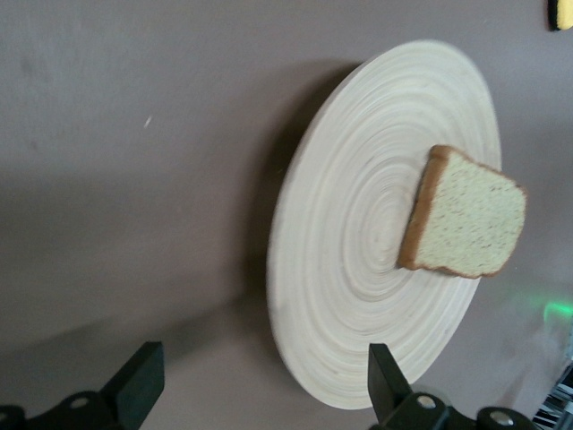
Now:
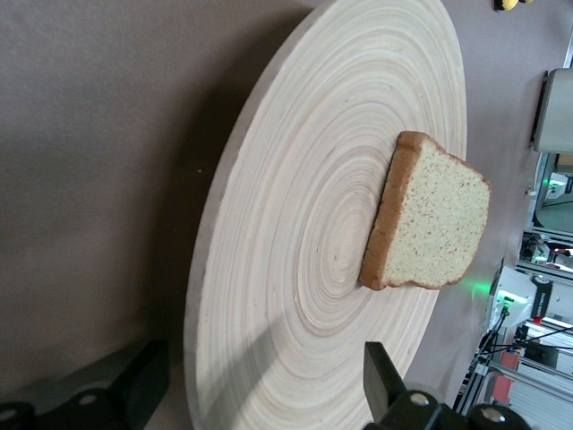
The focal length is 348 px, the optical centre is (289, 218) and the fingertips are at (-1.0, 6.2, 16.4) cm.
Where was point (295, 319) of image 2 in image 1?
[342, 279]
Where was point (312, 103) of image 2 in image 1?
[352, 127]
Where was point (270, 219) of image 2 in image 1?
[323, 202]
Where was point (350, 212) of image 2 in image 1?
[388, 206]
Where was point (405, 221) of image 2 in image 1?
[435, 216]
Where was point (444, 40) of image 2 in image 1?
[465, 75]
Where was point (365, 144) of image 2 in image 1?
[400, 155]
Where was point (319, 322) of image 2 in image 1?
[362, 288]
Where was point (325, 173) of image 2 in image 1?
[365, 175]
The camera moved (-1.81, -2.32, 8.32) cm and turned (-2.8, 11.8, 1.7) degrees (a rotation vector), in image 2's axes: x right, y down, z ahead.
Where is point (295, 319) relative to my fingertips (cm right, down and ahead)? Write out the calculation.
In image 1: (342, 279)
Lens distortion: small
Without the rotation = (342, 279) rotated by (2.8, -11.8, -1.7) degrees = (271, 261)
Parallax in y = 261 - 319 = -58 px
Pixels from centre = 261 - 218 = 43 px
Depth = (focal length · move down - pixels from centre · move ahead) / parallax = (348 · (-2.32) - 43 · 8.32) / (-58) = (-807.36 - 357.76) / (-58) = -1165.12 / (-58) = 20.1 cm
Right of the camera = (x - centre x) · depth / focal length = (295 - 289) · 20.1 / 348 = 0.3 cm
Down from the camera = (y - centre y) · depth / focal length = (319 - 218) · 20.1 / 348 = 5.8 cm
From the fingertips = (right, down, depth) - fingertips = (0.3, 5.8, 20.1) - (-1.0, 6.2, 16.4) = (1.3, -0.4, 3.7) cm
Would closing now pinch that exact spot? no
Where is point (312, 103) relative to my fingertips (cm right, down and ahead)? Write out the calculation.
In image 1: (352, 127)
Lens distortion: small
Without the rotation = (352, 127) rotated by (2.8, -11.8, -1.7) degrees = (277, 109)
Parallax in x = 277 - 312 = -35 px
Pixels from centre = 277 - 289 = -12 px
Depth = (focal length · move right - pixels from centre · move ahead) / parallax = (348 · (-1.81) - (-12) · 8.32) / (-35) = (-629.88 - (-99.84)) / (-35) = -530.04 / (-35) = 15.1 cm
Right of the camera = (x - centre x) · depth / focal length = (312 - 289) · 15.1 / 348 = 1.0 cm
Down from the camera = (y - centre y) · depth / focal length = (103 - 218) · 15.1 / 348 = -5.0 cm
From the fingertips = (right, down, depth) - fingertips = (1.0, -5.0, 15.1) - (-1.0, 6.2, 16.4) = (2.0, -11.2, -1.3) cm
Would closing now pinch that exact spot? no
